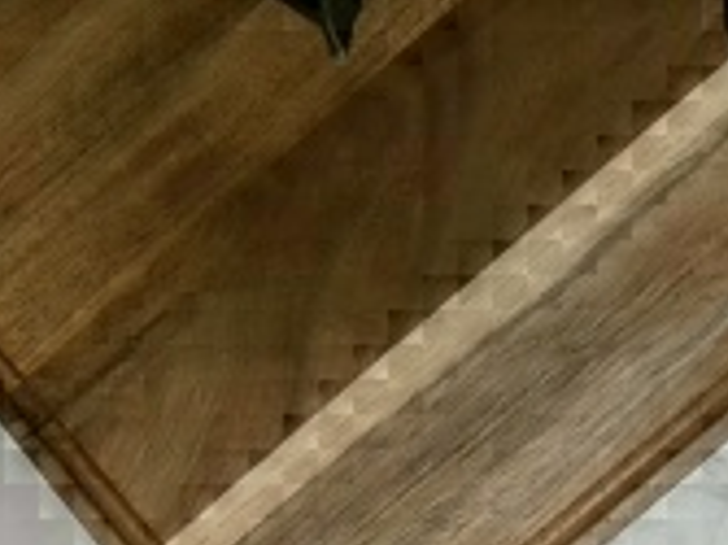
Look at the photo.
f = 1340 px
> I want to know how far the wooden tray at (390, 329) is from the camera. In mm, please. Don't guess: give 'None' if it isn't shown.
439
> What is the true 3D distance from the spot at pixel (28, 272) to the spot at pixel (220, 45), in mm?
100
> Camera-to-spot at pixel (85, 237) range, in mm?
447
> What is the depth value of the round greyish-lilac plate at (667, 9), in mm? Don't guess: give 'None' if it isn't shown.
None
